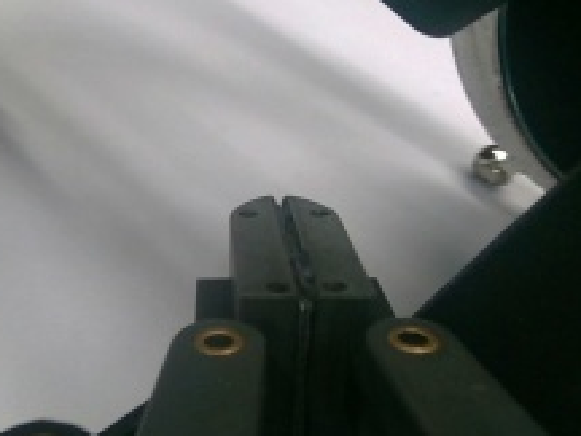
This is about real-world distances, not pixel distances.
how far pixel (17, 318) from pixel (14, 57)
Around 3.5 inches.
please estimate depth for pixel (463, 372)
Around 2.5 inches.
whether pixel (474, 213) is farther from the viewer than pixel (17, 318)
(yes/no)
Yes.
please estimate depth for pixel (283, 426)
Around 3.2 inches.
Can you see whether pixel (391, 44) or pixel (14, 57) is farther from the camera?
Pixel (391, 44).
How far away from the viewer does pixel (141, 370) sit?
Around 4.7 inches.
